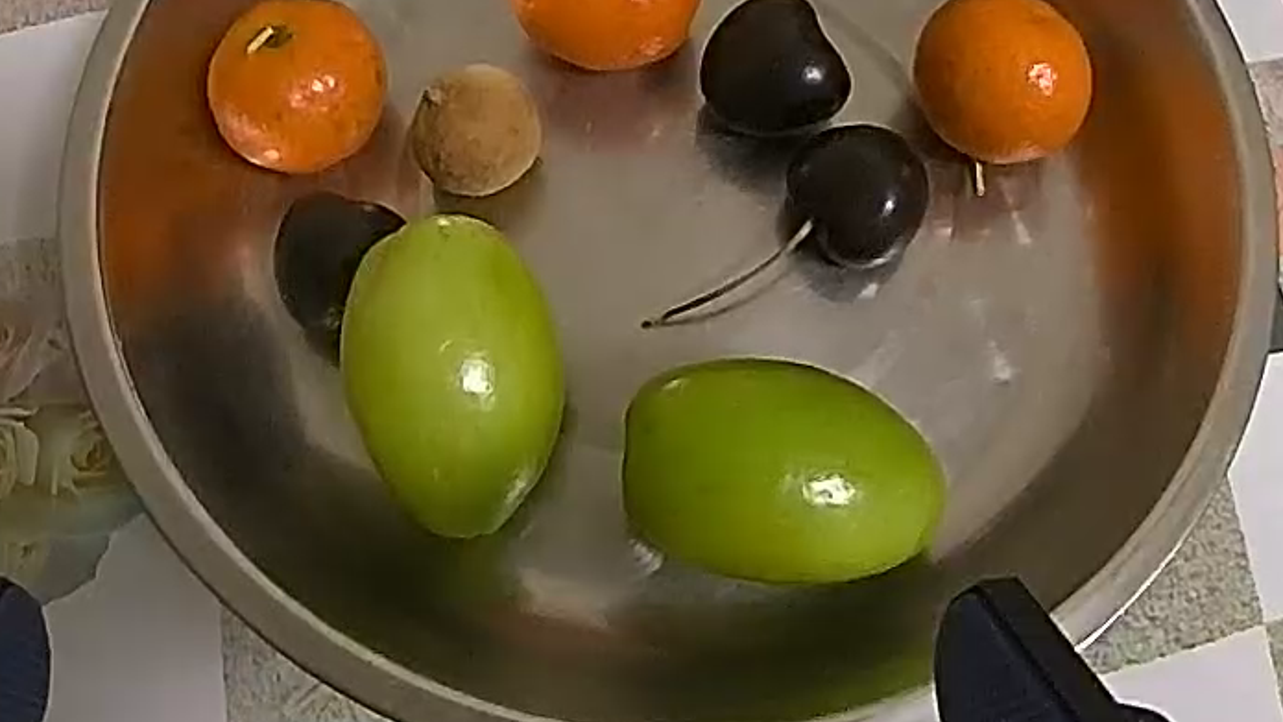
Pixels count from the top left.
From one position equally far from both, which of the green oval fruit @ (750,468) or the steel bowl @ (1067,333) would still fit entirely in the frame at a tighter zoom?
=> The green oval fruit.
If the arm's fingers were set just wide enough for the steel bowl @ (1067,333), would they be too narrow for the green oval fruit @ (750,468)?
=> No.
